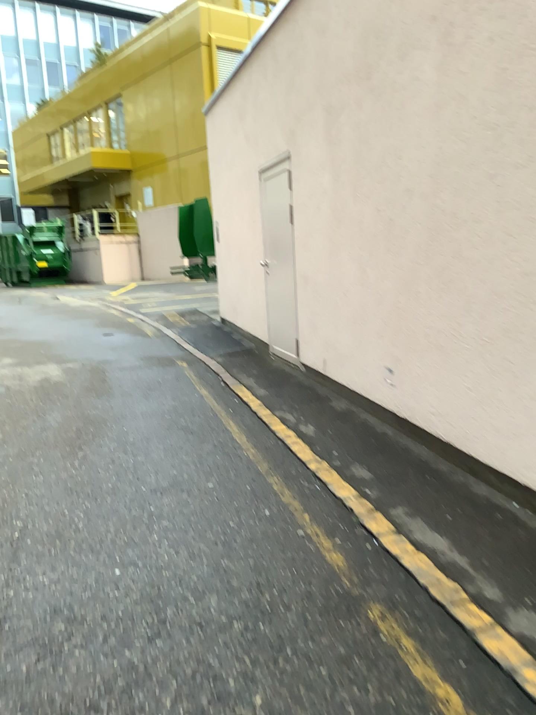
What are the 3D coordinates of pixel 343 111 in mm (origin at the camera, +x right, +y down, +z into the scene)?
(562, -1745, 4355)

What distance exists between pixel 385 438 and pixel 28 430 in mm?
2616

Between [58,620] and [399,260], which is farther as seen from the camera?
[399,260]

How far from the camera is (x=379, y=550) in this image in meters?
2.70

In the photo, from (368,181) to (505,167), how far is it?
1.45 m

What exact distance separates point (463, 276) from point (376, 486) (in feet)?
4.06

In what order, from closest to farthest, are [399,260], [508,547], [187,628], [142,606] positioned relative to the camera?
[187,628], [142,606], [508,547], [399,260]

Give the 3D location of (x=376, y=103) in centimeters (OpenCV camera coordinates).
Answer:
(72, -160, 386)

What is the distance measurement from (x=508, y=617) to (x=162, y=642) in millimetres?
1253

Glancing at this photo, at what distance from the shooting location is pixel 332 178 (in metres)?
4.70

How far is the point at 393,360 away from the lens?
4047mm

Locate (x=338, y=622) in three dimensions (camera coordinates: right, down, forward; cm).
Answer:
(26, 100, 218)

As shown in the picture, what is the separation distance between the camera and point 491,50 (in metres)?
2.76

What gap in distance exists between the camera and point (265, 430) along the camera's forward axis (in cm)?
443

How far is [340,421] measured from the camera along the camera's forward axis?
452 cm

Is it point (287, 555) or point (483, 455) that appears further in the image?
point (483, 455)

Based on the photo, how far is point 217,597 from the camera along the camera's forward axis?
236cm

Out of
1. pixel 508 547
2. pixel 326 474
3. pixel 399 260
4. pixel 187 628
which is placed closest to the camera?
pixel 187 628

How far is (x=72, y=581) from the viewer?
8.20 ft

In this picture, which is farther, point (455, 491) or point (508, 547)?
point (455, 491)

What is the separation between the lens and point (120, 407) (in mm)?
4883

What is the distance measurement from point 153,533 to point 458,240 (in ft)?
7.16

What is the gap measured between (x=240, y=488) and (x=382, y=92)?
103 inches
